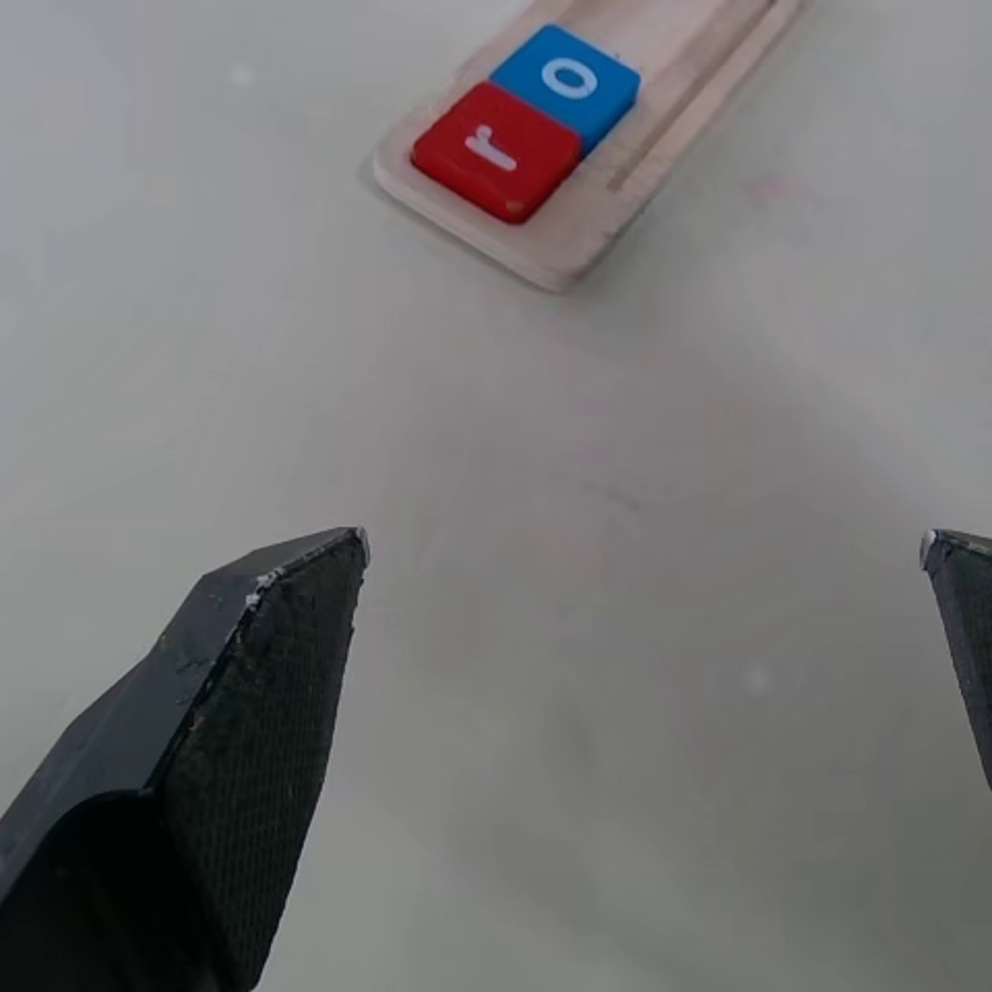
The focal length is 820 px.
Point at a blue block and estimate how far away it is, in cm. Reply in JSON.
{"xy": [565, 77], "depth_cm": 21.0}
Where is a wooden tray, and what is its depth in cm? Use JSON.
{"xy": [693, 50], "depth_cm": 23.0}
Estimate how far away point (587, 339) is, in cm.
18.4
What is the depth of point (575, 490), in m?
0.167
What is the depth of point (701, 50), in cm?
23.0
